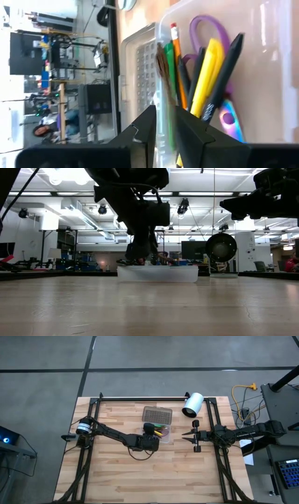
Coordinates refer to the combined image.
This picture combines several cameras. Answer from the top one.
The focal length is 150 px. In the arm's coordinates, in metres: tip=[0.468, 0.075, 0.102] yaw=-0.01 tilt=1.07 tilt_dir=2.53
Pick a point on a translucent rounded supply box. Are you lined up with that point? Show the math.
Translucent rounded supply box: at (275, 70)
Where the gripper would land if lowered straight down: (212, 111)
Offset right in the picture ≈ 0.043 m
Offset up in the picture ≈ 0.034 m
Picture right, in the arm's axes = (cos(yaw), sin(yaw)) = (cos(-0.01), sin(-0.01)) = (1.000, -0.010)
Picture up, in the arm's axes = (-sin(yaw), cos(yaw)) = (0.010, 1.000)
Move = offset right * picture right + offset up * picture up = 0.043 * (1.000, -0.010) + 0.034 * (0.010, 1.000) = (0.043, 0.034) m
Target = tip + move = (0.468, 0.075) + (0.043, 0.034) = (0.511, 0.109) m
Distance to move = sqrt(0.043^2 + 0.034^2) = 0.055 m
Lined up (within 0.02 m)? 0.055 >= 0.02, so no
